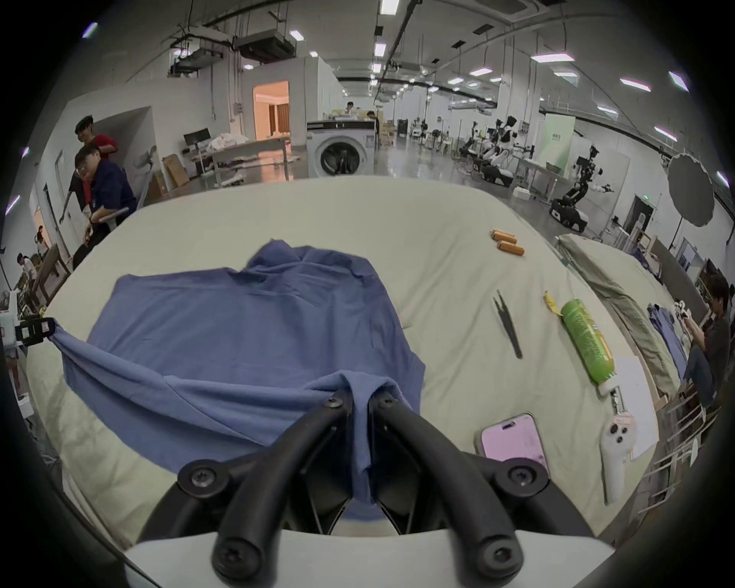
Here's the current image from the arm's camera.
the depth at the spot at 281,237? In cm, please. Around 44.7 cm
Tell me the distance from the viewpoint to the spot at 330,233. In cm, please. Around 46.0 cm
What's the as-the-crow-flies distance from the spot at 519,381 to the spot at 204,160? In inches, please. Around 263.2 in
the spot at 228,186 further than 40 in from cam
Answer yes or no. Yes
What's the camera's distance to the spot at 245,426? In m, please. Around 0.129 m
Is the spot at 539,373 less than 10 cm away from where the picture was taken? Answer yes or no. No
